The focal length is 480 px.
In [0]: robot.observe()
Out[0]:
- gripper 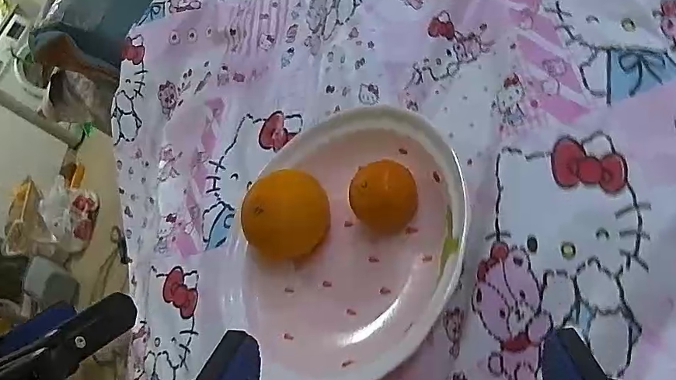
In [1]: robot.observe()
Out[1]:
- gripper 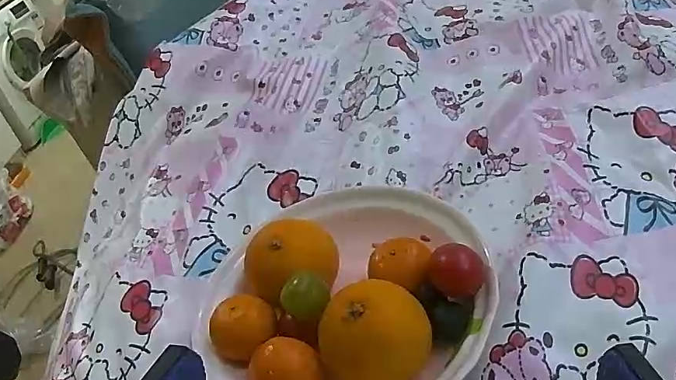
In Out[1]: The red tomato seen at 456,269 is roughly 0.035 m across.
